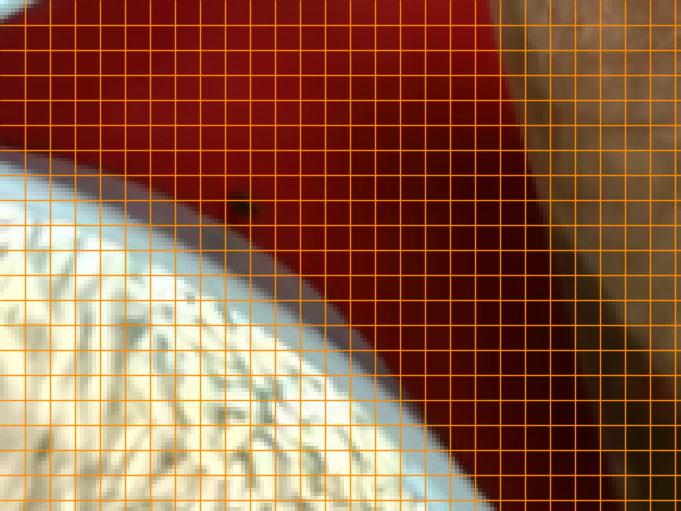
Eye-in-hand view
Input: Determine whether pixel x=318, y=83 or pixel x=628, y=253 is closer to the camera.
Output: Pixel x=628, y=253
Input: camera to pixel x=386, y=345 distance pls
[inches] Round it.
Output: Approx. 4 inches
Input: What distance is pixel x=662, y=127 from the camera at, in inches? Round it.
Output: Approx. 3 inches
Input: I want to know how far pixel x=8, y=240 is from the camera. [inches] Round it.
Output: Approx. 4 inches
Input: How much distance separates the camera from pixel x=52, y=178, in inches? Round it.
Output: Approx. 4 inches
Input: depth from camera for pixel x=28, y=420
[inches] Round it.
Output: Approx. 4 inches
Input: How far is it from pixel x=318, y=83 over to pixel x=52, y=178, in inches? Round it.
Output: Approx. 1 inch
